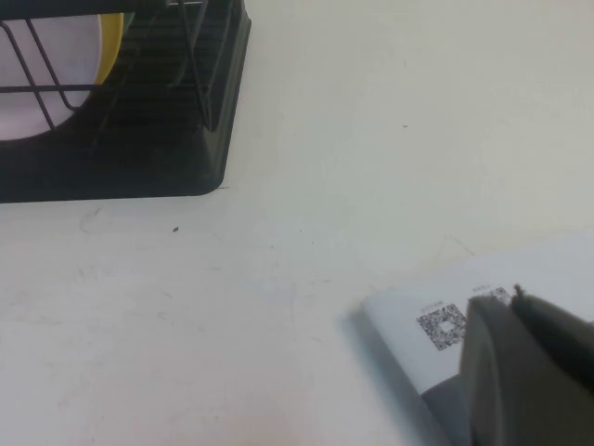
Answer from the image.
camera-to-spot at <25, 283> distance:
32.3 cm.
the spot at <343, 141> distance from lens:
41.7 cm.
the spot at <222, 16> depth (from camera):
51.7 cm.
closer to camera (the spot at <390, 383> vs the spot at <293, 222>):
The spot at <390, 383>.
